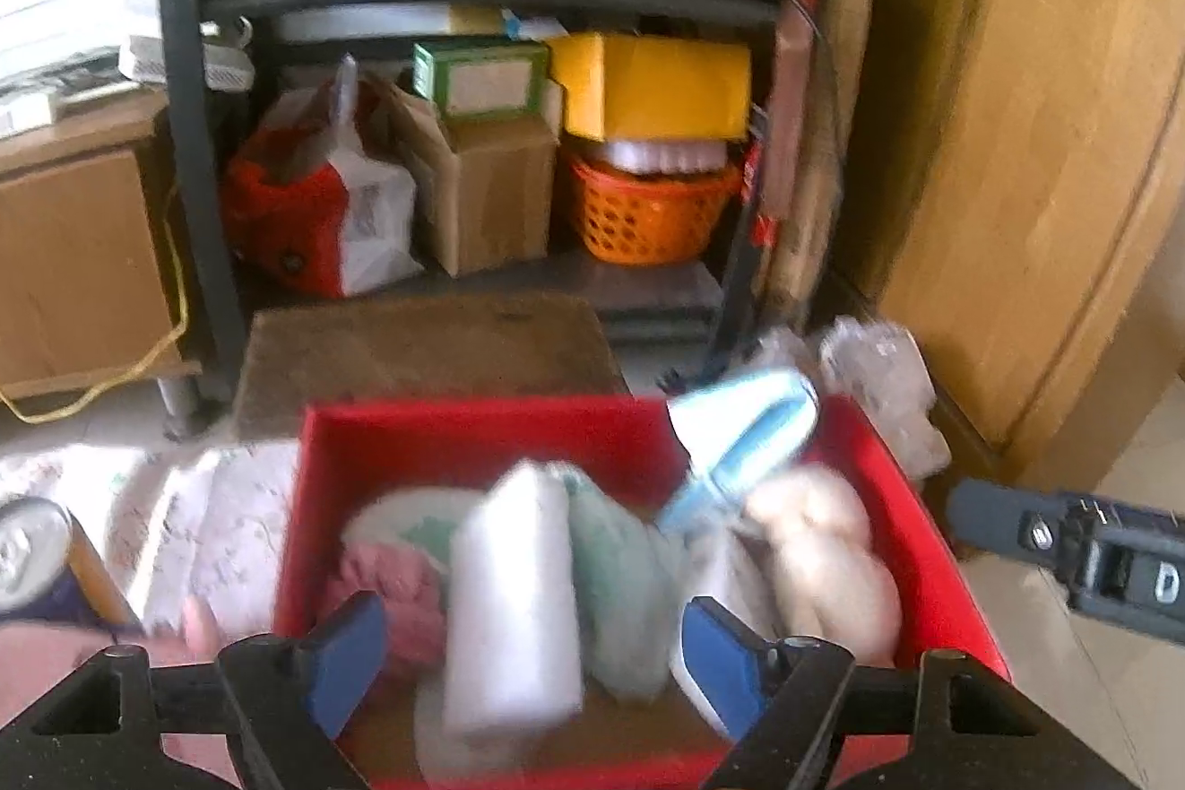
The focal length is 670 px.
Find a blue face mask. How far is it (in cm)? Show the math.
Location: (746, 431)
Edges: (707, 387), (750, 491)
Apparent span = √((750 - 707)² + (491 - 387)²) = 113 px
Real span ≈ 5.3 cm
Distance = focal length × real span / apparent span = 670 × 5.3 / 113 = 31.4 cm
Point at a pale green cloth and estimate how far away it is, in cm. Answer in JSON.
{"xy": [619, 583], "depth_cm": 27.6}
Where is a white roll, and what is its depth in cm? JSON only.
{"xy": [513, 603], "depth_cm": 22.7}
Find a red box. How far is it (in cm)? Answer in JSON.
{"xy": [937, 558], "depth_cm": 26.6}
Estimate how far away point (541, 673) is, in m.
0.206
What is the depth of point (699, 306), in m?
0.764
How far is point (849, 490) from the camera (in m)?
0.298
